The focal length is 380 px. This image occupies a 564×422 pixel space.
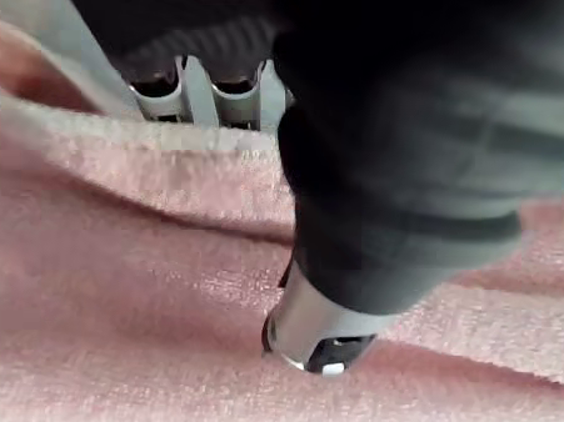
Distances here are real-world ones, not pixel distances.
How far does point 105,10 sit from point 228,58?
27 millimetres

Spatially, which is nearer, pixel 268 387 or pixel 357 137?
pixel 357 137

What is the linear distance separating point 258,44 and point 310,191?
3.7 centimetres

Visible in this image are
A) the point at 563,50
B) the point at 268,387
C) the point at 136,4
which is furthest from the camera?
the point at 268,387

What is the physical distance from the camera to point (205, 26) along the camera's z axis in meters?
0.077

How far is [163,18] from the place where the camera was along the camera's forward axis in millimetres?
77

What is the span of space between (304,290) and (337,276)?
13mm

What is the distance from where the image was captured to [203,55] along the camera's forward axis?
0.296 feet

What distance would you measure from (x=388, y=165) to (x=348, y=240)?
0.017m

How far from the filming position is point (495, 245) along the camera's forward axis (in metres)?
0.067

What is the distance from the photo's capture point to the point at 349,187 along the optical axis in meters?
0.061

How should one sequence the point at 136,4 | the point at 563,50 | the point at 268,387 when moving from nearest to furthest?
1. the point at 563,50
2. the point at 136,4
3. the point at 268,387

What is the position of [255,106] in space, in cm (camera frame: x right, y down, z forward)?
(-0.8, -3.3, 12.2)

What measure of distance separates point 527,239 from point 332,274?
9.9 centimetres

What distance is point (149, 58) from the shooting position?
3.71 inches

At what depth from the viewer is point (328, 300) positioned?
0.270 feet

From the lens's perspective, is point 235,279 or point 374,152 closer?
point 374,152

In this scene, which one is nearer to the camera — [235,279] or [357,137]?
[357,137]

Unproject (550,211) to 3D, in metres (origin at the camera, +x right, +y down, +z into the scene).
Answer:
(0.099, 0.000, 0.134)

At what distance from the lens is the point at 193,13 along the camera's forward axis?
74 mm

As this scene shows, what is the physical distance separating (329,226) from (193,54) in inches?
2.16

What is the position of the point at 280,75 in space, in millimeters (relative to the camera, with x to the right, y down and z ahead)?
(0, -23, 63)

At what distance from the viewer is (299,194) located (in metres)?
0.069
